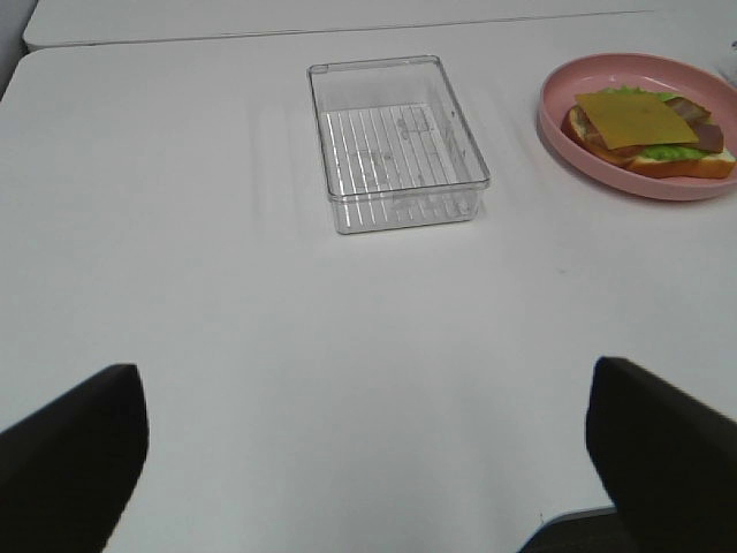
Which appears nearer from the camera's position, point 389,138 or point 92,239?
point 92,239

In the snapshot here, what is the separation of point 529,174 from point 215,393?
339 millimetres

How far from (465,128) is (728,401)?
0.943ft

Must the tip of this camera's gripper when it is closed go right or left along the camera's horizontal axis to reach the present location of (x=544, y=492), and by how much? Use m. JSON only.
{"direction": "right", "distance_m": 0.107}

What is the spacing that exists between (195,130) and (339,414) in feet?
1.10

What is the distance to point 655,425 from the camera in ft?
0.32

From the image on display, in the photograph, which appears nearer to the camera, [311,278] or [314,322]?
[314,322]

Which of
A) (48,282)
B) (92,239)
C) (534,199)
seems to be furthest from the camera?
(534,199)

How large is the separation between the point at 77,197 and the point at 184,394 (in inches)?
9.03

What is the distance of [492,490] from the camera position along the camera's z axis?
345 mm

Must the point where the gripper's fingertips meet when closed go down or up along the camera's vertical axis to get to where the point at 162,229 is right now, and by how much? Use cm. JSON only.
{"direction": "up", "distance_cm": 5.0}

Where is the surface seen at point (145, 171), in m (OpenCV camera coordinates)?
(-0.204, -0.074, 0.528)

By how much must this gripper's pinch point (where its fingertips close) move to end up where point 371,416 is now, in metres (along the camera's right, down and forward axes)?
(0.003, 0.077, 0.254)

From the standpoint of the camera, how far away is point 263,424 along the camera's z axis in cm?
37.1

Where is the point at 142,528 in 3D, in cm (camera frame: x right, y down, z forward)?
(-12.9, 15.9, 32.9)

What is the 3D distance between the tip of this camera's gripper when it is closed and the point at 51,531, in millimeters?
60

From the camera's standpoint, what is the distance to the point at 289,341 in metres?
0.41

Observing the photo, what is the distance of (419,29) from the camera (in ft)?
2.31

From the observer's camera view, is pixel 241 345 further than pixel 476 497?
Yes

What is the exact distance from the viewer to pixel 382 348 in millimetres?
409

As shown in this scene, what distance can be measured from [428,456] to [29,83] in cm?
57.0

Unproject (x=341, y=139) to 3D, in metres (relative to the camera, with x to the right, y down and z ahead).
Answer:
(-0.025, -0.111, 0.564)

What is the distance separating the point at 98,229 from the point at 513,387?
35.5cm

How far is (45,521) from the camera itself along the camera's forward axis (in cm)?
8.5

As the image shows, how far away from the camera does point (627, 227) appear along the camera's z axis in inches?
19.32

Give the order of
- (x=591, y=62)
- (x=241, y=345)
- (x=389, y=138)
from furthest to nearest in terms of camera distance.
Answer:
(x=591, y=62), (x=389, y=138), (x=241, y=345)

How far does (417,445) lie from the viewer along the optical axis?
14.29 inches
